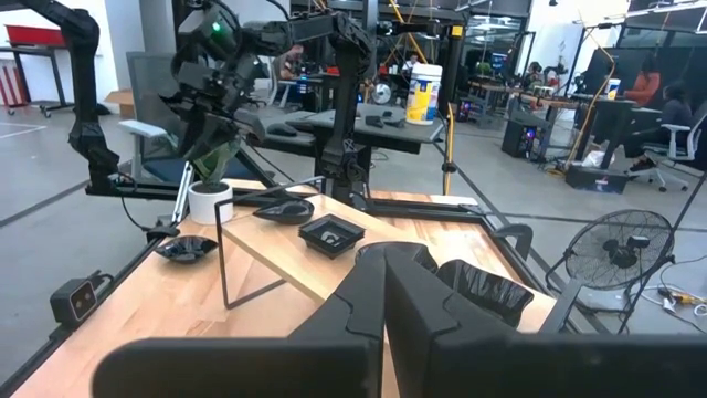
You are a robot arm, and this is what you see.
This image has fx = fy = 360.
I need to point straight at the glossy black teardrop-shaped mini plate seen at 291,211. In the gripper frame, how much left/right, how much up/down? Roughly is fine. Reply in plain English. You'd move 10 centimeters to the left and 14 centimeters down.
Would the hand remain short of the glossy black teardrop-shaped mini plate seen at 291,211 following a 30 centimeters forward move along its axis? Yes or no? yes
